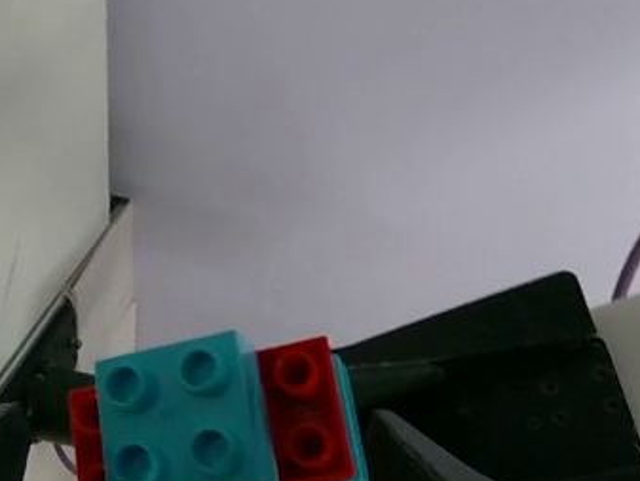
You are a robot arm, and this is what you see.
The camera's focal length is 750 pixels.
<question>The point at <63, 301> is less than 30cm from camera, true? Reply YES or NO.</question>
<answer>NO</answer>
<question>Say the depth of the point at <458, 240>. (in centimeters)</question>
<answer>80.7cm</answer>
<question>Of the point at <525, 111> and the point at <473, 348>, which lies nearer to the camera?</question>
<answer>the point at <473, 348></answer>
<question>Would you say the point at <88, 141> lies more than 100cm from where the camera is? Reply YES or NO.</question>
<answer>NO</answer>
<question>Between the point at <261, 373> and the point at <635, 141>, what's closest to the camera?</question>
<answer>the point at <261, 373></answer>
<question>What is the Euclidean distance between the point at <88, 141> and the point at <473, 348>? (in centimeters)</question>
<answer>53.0cm</answer>
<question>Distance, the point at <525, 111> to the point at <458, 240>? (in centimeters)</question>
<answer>14.5cm</answer>
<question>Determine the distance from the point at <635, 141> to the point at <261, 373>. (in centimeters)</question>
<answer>66.3cm</answer>
